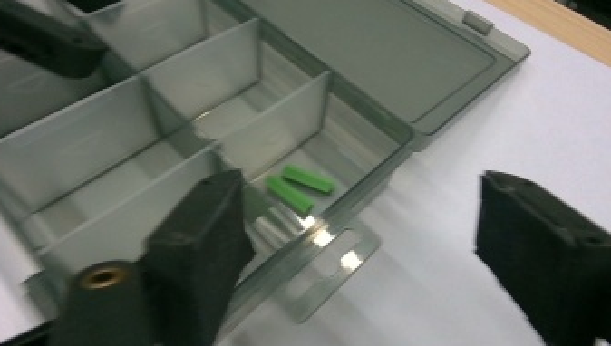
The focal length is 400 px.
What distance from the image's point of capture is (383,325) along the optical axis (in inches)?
6.16

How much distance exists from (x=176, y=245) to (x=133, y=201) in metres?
0.079

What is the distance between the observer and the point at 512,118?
0.734ft

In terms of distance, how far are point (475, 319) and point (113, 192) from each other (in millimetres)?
167

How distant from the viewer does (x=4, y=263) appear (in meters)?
0.161

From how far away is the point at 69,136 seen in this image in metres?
0.160

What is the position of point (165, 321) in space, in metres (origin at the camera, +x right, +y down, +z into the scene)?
(-0.024, 0.025, 0.068)

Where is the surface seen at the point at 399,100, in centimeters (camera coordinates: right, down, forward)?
(5.4, -4.1, 22.2)

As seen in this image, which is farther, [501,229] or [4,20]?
[4,20]

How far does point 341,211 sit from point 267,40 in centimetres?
10.3

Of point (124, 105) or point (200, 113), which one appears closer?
point (124, 105)

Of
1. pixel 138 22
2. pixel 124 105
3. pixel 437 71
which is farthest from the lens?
pixel 437 71

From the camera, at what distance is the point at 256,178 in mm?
190

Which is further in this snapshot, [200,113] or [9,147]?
[200,113]

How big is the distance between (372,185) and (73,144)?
121 millimetres

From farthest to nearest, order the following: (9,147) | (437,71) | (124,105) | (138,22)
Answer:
(437,71), (138,22), (124,105), (9,147)

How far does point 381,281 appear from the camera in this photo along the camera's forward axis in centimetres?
16.6

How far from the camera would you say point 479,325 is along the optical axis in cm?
15.8

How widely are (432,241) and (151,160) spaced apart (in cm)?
13.7

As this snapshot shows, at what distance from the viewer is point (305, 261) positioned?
131 millimetres

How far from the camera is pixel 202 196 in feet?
0.272

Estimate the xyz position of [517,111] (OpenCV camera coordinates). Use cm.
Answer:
(12.7, -3.7, 22.7)

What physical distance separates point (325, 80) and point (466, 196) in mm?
91
